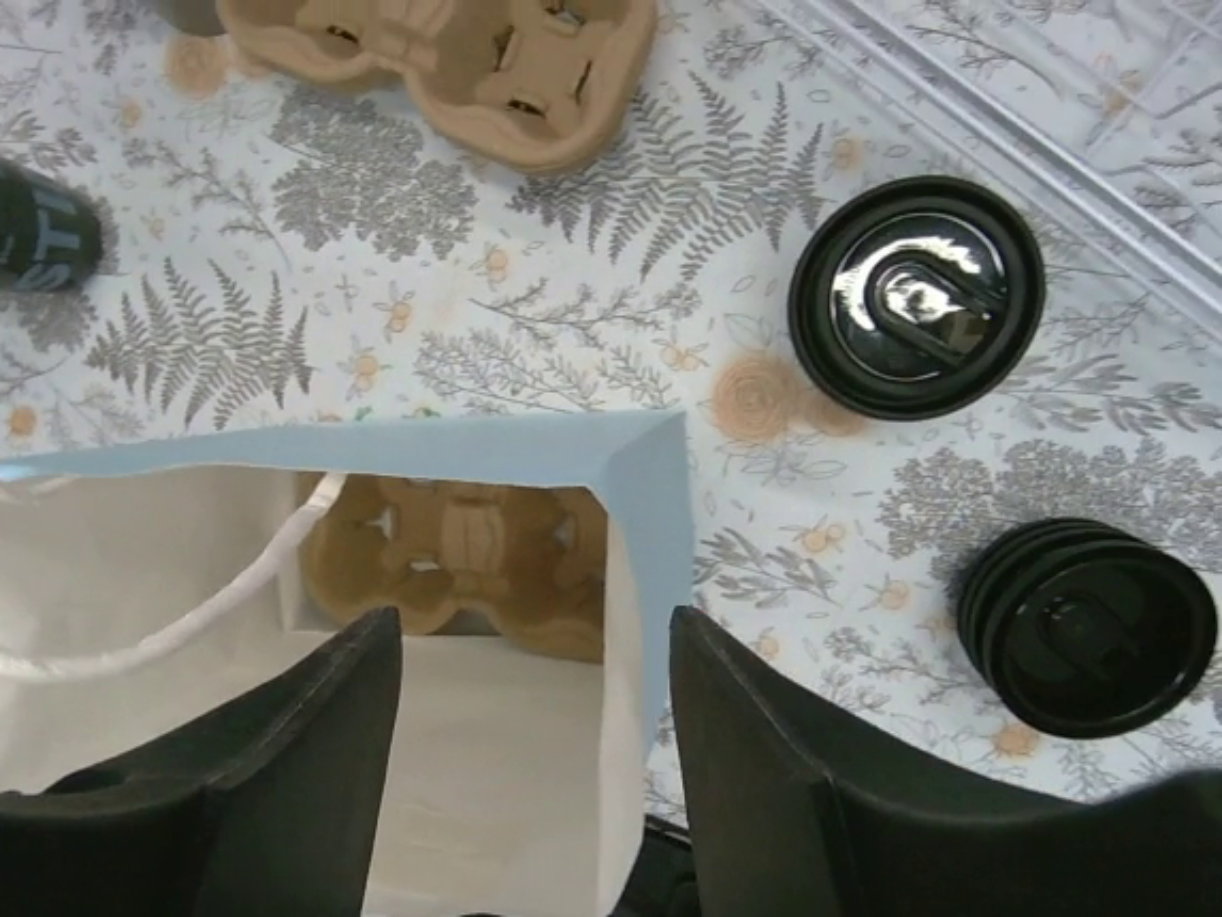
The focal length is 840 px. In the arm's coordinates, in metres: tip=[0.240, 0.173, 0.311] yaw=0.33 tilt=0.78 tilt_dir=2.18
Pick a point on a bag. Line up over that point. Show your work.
Bag: pixel (512, 798)
Going straight down, the gripper lands at: (691, 489)
Gap right in the picture ≈ -0.034 m
Gap up in the picture ≈ -0.081 m
Picture right, in the arm's axes = (cos(yaw), sin(yaw)) = (cos(0.33), sin(0.33)) = (0.946, 0.324)
Picture up, in the arm's axes = (-sin(yaw), cos(yaw)) = (-0.324, 0.946)
Move = gap right × picture right + gap up × picture up = -0.034 × (0.946, 0.324) + (-0.081) × (-0.324, 0.946) = (-0.006, -0.088) m
Goal = tip + move = (0.240, 0.173) + (-0.006, -0.088) = (0.234, 0.085) m
Distance to move = √((-0.006)² + (-0.088)²) = 0.088 m
Lined up to begin with (within 0.02 m)? 0.088 ≥ 0.02, so no
